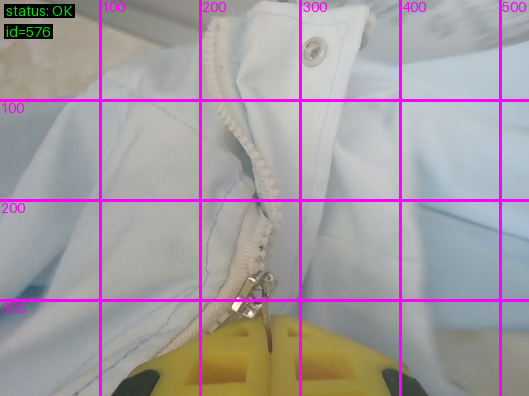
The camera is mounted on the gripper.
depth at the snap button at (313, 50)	5 inches.
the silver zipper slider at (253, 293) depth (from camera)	4 inches.
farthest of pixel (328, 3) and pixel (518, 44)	Pixel (328, 3).
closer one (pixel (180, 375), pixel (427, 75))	Pixel (180, 375).
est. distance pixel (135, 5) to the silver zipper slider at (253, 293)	12 inches.
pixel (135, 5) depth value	12 inches.
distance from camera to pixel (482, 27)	7 inches.
